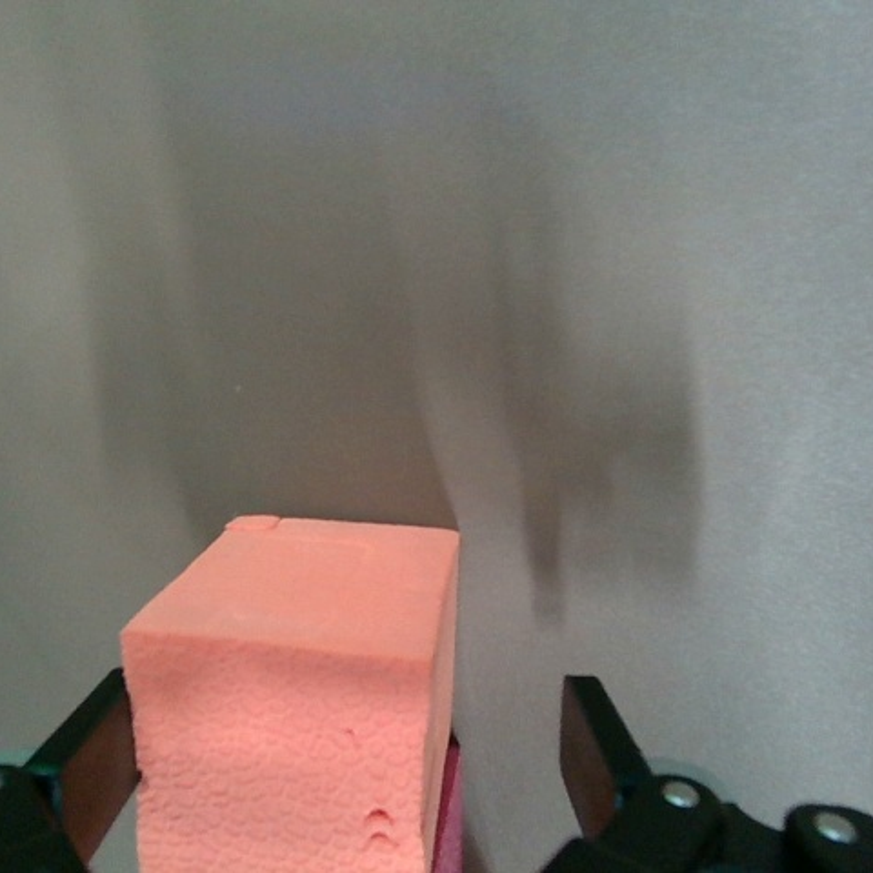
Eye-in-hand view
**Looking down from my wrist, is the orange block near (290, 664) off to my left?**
Yes.

